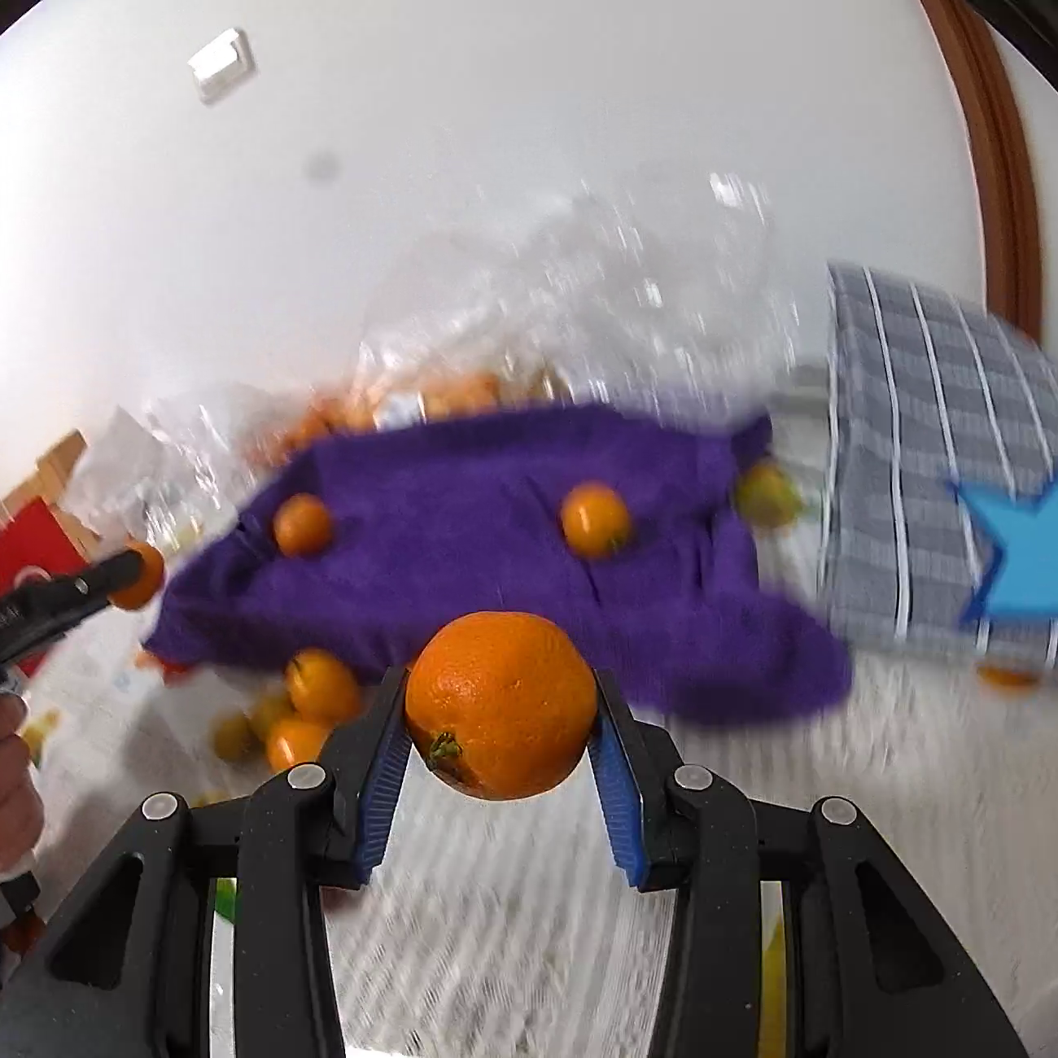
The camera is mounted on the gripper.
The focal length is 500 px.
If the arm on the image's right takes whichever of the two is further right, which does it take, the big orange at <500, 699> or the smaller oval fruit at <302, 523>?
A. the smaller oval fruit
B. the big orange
B. the big orange
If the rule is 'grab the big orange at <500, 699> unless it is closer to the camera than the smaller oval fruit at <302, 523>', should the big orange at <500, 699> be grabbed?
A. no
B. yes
A. no
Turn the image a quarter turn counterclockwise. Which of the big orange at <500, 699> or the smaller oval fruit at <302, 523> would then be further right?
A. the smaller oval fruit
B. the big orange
B. the big orange
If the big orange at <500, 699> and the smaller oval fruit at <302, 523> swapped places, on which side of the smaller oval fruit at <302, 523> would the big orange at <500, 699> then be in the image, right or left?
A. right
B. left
B. left
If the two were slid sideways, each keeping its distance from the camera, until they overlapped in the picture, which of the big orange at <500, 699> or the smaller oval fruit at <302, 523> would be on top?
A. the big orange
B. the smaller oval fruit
A. the big orange
